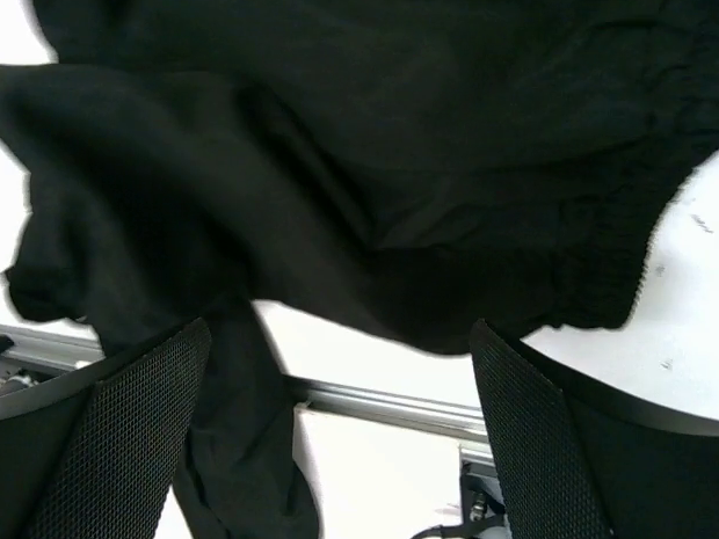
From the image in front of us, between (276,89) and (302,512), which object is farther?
(302,512)

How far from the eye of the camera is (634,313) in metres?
0.223

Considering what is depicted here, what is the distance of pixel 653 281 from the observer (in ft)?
0.695

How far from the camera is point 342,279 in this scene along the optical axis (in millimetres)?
233

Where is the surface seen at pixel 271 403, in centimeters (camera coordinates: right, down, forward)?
(-6.8, 10.5, 35.2)

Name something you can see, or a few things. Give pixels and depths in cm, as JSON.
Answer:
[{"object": "trousers", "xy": [334, 140], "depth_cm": 21.3}]

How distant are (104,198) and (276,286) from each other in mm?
112

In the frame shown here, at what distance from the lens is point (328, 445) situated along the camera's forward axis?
0.366 meters

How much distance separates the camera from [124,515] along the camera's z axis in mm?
95

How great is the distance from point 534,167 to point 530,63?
4.1cm

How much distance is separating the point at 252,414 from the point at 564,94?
0.300 meters

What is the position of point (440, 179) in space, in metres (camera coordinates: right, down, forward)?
(0.036, -0.040, 0.203)

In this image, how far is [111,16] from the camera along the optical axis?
23.3 cm

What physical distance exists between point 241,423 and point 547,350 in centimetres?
23.7

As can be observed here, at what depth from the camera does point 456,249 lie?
0.759 ft

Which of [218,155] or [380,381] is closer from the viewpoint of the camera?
[218,155]

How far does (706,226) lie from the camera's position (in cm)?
19.2

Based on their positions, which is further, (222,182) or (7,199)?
(7,199)
